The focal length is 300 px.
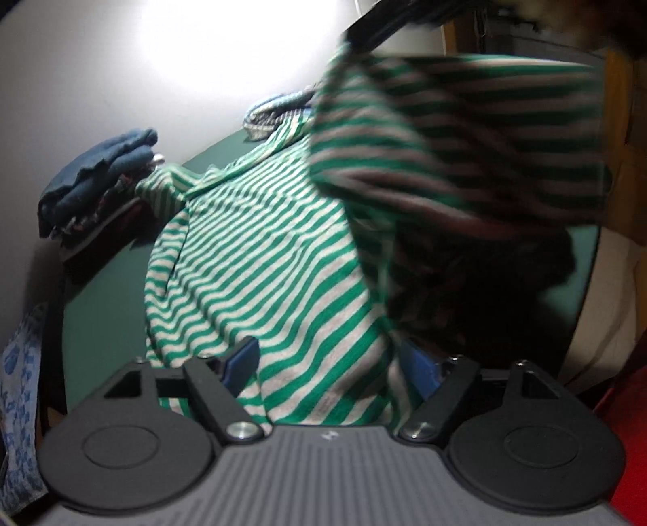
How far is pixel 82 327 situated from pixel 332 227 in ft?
1.256

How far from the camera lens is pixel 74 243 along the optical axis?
0.361 m

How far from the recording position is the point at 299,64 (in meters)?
0.743

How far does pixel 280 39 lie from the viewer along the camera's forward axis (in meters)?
0.659

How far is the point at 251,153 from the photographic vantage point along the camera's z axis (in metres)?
0.554

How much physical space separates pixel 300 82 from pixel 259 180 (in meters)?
0.527

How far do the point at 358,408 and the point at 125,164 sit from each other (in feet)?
1.597

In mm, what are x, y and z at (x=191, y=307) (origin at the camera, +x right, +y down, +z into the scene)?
(-148, 40, 288)

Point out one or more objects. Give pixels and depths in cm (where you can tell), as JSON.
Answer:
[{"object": "shirt", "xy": [464, 134]}, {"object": "dark green table", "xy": [105, 307], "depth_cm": 33.3}]

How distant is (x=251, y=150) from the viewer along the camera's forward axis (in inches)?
22.43

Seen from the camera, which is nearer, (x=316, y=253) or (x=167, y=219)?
(x=316, y=253)

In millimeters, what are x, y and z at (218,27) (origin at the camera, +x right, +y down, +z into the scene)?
(-289, -608, 534)

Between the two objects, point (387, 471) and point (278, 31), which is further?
point (278, 31)

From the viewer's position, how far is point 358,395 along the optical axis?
0.590 feet

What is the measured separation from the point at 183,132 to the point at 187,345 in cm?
60.2

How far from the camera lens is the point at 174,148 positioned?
62.5 centimetres

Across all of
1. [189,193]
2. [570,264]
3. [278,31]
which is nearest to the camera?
[570,264]

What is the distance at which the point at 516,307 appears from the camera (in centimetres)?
20.9
